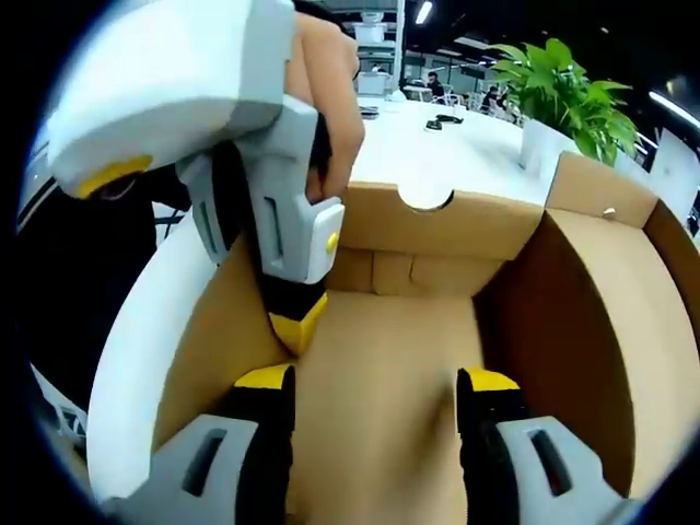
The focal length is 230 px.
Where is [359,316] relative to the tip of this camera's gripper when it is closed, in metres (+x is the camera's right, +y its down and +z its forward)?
(-0.017, -0.019, 0.037)

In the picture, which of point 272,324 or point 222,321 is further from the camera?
point 272,324

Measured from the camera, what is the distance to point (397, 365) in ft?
0.460

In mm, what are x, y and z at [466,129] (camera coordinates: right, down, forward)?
(338, -470, 637)

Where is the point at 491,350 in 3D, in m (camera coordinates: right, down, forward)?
(0.092, 0.062, 0.145)

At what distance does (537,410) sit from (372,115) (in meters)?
0.785

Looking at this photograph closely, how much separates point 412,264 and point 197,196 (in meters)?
0.131

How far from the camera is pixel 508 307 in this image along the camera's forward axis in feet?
0.474

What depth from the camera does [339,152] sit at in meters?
0.082

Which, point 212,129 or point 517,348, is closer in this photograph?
point 212,129

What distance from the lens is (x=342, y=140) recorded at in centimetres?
7.9

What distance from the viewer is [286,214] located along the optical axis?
74 millimetres

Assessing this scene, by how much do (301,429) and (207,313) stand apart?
9.2cm

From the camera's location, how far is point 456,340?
5.99 inches

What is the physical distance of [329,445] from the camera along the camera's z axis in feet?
0.338

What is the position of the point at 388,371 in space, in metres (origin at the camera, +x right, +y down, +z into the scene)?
(0.014, 0.067, 0.137)

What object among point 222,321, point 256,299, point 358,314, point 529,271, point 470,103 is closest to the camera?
point 222,321

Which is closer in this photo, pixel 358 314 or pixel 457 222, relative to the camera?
pixel 457 222

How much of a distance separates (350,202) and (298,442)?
0.141 m

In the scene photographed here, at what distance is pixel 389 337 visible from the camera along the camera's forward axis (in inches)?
6.07

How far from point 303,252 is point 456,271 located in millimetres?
110

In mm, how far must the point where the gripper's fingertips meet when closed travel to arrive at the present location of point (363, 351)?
24

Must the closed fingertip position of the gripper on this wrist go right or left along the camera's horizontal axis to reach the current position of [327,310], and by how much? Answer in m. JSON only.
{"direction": "left", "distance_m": 0.041}

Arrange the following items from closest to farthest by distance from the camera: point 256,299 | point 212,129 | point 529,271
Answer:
point 212,129
point 256,299
point 529,271

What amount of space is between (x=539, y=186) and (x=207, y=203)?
532mm

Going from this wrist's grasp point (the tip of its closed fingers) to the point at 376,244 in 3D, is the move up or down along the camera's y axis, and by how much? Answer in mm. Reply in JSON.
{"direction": "up", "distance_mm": 68}

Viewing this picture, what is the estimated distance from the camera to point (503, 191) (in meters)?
0.316
